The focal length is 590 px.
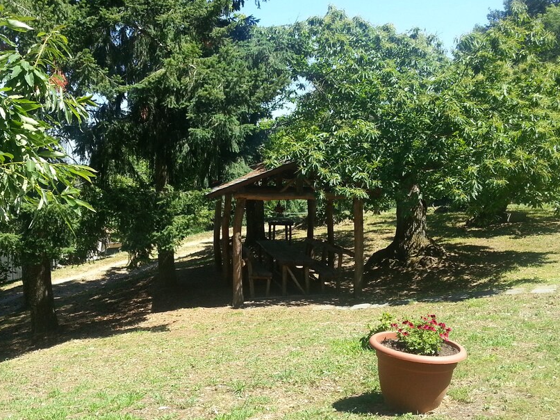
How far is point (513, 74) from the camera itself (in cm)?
1269

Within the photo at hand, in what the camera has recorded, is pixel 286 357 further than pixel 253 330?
No

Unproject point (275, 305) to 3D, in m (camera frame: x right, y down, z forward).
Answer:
(-0.10, 2.09, 12.81)

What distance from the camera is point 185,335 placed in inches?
418

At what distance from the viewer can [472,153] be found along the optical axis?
11.0 metres

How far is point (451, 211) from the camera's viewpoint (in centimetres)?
2709

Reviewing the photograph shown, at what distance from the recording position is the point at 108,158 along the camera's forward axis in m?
14.1

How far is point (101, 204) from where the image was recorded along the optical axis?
1140 cm

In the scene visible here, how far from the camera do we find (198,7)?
12.1 meters

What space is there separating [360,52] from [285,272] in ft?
17.8

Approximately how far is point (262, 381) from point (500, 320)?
4247 mm

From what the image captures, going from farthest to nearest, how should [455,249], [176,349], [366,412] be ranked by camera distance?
[455,249]
[176,349]
[366,412]

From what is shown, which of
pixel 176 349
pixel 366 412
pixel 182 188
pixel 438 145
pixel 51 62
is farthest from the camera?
pixel 182 188

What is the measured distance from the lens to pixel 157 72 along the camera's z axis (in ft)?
38.1

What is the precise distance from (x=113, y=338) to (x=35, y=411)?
501cm

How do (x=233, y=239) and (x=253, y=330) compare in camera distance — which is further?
(x=233, y=239)

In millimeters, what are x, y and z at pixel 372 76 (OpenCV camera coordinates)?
(1823, -2634, 12016)

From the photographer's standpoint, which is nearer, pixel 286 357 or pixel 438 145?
pixel 286 357

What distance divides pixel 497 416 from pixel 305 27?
1229 centimetres

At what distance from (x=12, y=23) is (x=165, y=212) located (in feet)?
26.5

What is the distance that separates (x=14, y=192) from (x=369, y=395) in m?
4.03

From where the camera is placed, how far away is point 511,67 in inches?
534

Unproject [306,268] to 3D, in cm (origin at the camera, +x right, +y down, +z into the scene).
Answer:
(62, 141, 1433)
